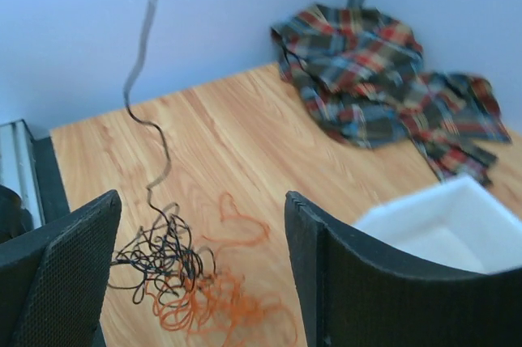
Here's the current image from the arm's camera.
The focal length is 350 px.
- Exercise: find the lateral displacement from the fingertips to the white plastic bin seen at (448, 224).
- Close to 12.0 inches right.
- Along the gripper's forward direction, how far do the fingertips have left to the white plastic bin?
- 5.5 inches along the approach axis.
